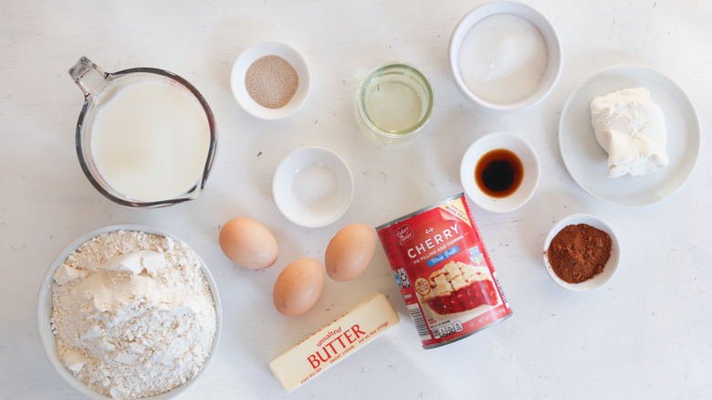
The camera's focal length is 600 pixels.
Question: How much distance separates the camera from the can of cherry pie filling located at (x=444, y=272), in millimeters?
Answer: 499 mm

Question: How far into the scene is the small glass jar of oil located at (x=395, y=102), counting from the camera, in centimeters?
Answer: 56.0 cm

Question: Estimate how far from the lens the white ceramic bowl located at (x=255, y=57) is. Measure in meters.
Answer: 0.558 m

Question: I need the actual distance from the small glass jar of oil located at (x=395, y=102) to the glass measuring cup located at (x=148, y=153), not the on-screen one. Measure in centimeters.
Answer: 22.3 cm

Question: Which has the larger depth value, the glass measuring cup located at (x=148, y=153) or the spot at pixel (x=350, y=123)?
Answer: The spot at pixel (x=350, y=123)

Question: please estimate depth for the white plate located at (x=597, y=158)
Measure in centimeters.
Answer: 56.5 cm

